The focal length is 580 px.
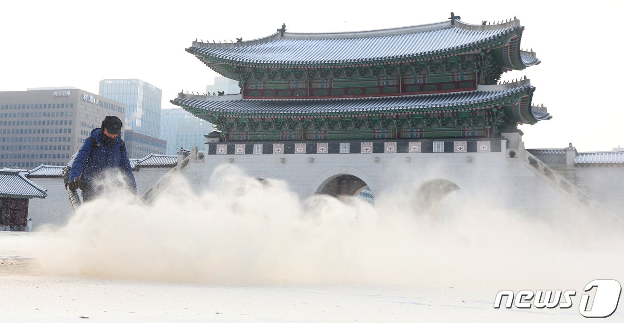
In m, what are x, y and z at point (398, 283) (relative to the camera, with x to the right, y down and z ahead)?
(1.80, 2.54, 12.03)

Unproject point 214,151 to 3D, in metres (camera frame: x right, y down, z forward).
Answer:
(-5.26, -0.55, 31.14)

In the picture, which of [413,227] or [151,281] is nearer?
[151,281]

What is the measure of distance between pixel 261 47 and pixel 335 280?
76.9 feet

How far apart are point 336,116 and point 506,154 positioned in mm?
8207

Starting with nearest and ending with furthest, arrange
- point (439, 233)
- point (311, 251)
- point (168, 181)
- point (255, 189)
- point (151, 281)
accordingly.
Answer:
point (151, 281) → point (311, 251) → point (255, 189) → point (439, 233) → point (168, 181)

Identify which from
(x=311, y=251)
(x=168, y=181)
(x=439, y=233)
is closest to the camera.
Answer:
(x=311, y=251)

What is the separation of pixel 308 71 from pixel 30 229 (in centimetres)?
2255

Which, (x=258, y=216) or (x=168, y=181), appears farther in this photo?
(x=168, y=181)

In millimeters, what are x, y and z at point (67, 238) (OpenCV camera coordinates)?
(-5160, 1621, 12242)

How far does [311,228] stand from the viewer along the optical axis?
14.5 metres

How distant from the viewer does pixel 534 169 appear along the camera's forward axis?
25.5 m

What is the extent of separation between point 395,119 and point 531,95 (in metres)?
6.28

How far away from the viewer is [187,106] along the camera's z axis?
30.8 metres

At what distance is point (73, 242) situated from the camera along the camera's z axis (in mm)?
11867

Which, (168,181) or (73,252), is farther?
(168,181)

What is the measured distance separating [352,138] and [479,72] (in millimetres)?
6919

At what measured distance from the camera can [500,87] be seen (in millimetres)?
26781

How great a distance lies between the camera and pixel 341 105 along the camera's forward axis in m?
29.2

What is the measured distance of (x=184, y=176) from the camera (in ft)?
103

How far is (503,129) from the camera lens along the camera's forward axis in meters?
27.4

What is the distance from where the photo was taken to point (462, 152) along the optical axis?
2697 centimetres

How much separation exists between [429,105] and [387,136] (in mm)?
2938
